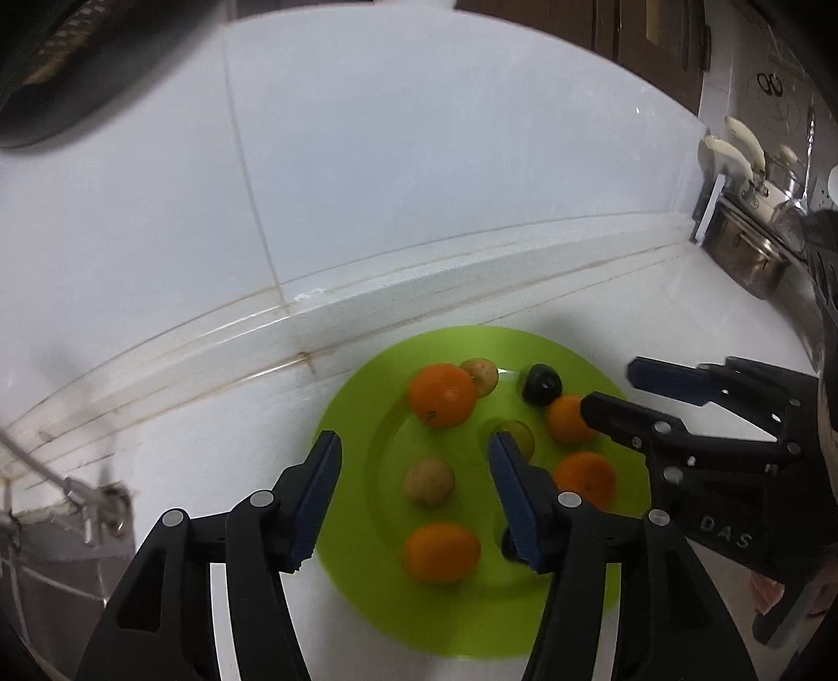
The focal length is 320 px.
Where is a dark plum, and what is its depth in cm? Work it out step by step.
Location: (542, 385)
Endpoints: (532, 406), (552, 367)
Span in the image = √((552 - 532)² + (406 - 367)²) = 44 px
Real span ≈ 2.9 cm
Distance from the camera = focal length · real span / span in the image = 320 · 2.9 / 44 = 21.1 cm
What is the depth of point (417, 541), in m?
0.133
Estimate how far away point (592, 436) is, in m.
0.174
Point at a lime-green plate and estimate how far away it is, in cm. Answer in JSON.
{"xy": [356, 419], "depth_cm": 19.2}
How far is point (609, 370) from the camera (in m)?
0.236
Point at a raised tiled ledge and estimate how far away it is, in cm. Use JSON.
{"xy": [398, 294], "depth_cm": 24.8}
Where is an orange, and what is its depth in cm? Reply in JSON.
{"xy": [441, 553], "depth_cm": 12.9}
